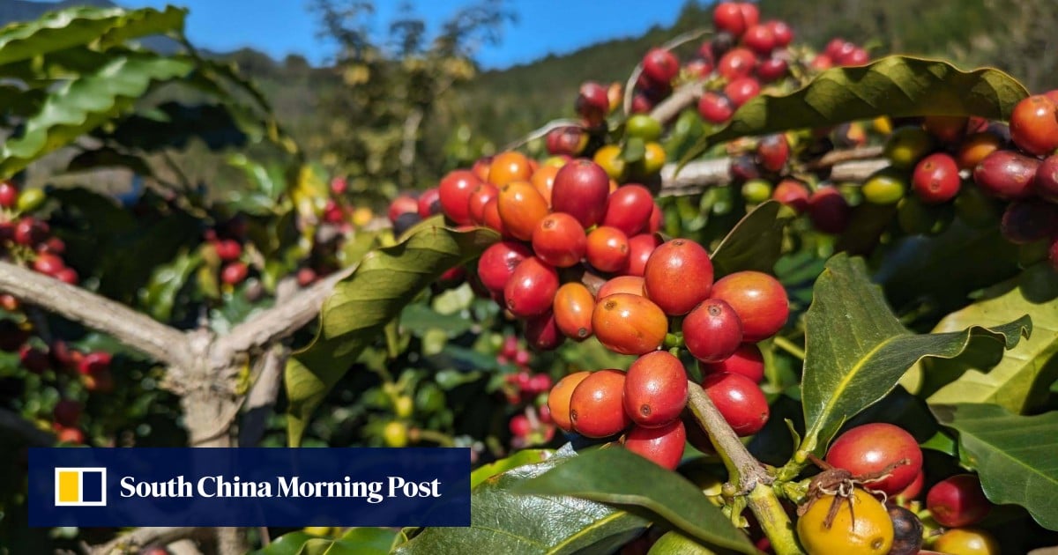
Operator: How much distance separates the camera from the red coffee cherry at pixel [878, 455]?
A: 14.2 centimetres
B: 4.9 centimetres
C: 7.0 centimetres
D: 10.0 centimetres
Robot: A: 14.2 centimetres
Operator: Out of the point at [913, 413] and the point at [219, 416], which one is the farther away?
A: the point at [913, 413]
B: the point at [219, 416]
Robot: B: the point at [219, 416]
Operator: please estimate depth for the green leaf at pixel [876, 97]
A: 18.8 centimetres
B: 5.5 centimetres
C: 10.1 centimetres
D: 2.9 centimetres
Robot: A: 18.8 centimetres
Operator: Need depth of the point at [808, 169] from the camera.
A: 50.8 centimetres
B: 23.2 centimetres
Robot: B: 23.2 centimetres
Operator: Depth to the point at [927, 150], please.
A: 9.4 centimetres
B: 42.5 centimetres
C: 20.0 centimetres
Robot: C: 20.0 centimetres
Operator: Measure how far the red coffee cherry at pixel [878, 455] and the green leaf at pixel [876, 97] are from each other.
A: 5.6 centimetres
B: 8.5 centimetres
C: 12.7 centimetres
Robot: B: 8.5 centimetres
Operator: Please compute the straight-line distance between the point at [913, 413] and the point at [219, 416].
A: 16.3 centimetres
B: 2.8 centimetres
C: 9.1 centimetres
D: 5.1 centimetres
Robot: A: 16.3 centimetres
